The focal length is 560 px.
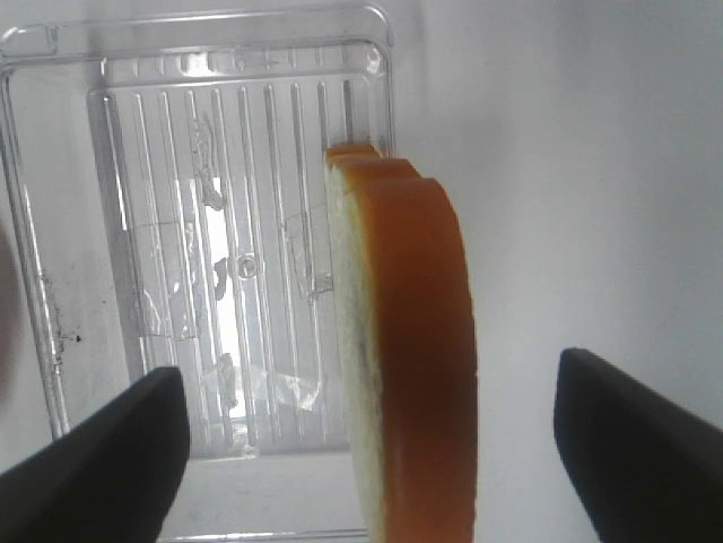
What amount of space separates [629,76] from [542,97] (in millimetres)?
36

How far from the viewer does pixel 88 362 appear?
0.857 ft

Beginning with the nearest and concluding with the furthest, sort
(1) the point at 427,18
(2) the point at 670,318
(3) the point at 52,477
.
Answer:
(3) the point at 52,477 → (1) the point at 427,18 → (2) the point at 670,318

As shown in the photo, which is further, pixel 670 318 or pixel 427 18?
pixel 670 318

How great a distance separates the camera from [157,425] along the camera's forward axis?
0.104 m

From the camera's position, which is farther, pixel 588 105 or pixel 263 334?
pixel 263 334

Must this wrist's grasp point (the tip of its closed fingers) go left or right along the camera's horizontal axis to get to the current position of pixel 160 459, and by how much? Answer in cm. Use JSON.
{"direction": "left", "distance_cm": 3.7}

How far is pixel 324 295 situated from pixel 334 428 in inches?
2.54

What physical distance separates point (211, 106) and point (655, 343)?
221 millimetres

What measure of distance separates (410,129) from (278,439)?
155 mm

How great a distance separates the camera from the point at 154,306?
10.03 inches

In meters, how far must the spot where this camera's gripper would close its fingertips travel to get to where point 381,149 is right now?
0.142

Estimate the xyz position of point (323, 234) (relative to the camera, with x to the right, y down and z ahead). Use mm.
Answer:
(-17, -7, 248)

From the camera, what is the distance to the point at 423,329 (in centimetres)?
10.6

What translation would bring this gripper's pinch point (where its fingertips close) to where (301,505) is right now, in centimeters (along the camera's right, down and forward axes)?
(-2.9, 9.1, 15.4)

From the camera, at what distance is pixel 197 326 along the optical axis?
0.257 metres

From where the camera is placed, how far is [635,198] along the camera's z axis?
244 mm

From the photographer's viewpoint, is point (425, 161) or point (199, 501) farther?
point (199, 501)

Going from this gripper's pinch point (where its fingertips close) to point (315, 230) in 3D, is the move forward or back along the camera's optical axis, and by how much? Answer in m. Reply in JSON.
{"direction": "forward", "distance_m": 0.127}

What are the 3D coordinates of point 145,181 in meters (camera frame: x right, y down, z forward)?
(-0.093, -0.030, 0.244)

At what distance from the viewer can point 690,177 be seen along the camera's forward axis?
242 mm

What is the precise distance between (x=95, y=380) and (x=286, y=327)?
9.2 centimetres

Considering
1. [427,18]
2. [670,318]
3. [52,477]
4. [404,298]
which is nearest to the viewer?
[52,477]

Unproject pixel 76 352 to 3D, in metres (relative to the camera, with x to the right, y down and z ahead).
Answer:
(-0.130, 0.046, 0.260)

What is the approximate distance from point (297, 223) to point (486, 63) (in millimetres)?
104

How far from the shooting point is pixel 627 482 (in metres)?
0.093

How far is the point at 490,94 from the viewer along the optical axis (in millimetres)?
237
